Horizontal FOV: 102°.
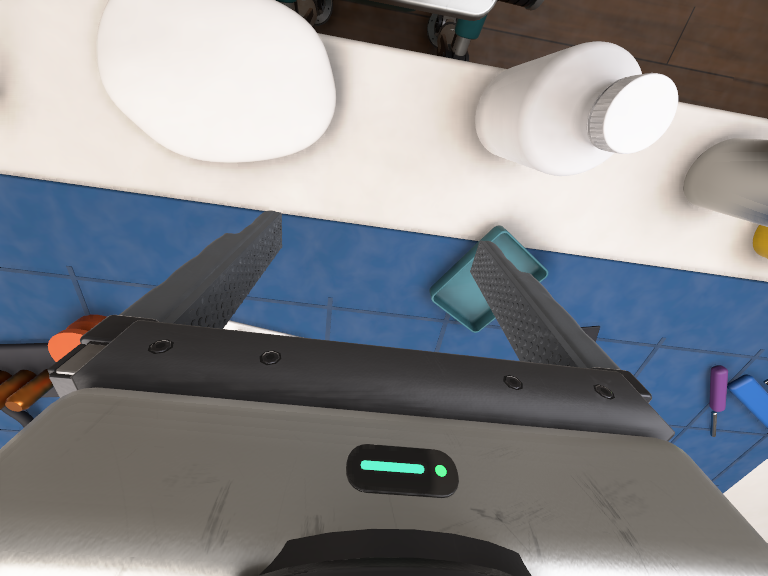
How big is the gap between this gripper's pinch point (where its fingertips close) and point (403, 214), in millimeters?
262

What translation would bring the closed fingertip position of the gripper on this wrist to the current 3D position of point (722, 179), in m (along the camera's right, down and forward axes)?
(0.420, -0.104, 0.175)

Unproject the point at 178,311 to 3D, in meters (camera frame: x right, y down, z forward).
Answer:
(-0.065, 0.007, 0.098)

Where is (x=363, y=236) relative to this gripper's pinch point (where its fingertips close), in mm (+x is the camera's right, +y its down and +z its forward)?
(-29, -47, 257)

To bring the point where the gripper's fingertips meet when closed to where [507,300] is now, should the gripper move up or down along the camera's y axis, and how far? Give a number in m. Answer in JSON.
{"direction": "down", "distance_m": 0.036}

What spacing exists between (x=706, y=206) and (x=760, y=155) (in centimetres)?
7.8

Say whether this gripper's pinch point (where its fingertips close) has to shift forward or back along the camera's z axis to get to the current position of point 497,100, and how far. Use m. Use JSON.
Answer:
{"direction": "forward", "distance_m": 0.112}

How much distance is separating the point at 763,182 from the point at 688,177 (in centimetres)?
9.0

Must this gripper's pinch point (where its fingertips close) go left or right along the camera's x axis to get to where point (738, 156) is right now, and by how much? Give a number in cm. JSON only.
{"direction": "right", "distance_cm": 42.9}

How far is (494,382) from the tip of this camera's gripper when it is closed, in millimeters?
144

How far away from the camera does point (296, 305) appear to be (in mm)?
522

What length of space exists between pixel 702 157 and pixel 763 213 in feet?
0.361

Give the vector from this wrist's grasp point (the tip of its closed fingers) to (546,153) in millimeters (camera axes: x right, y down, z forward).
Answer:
(141, -85, 58)

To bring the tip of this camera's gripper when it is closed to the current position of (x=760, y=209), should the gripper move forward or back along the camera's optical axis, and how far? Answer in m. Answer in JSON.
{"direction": "forward", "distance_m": 0.142}

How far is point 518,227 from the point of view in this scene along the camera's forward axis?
18.34 inches

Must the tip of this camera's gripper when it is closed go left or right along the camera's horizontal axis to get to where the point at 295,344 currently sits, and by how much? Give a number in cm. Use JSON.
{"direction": "left", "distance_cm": 2.0}

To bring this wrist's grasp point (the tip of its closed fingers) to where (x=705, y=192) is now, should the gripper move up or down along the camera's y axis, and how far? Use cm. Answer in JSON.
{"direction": "up", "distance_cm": 9.5}

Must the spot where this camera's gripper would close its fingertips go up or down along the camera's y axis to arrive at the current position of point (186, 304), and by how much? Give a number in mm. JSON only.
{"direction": "down", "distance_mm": 35}

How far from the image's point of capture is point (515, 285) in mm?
152

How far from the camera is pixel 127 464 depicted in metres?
0.047
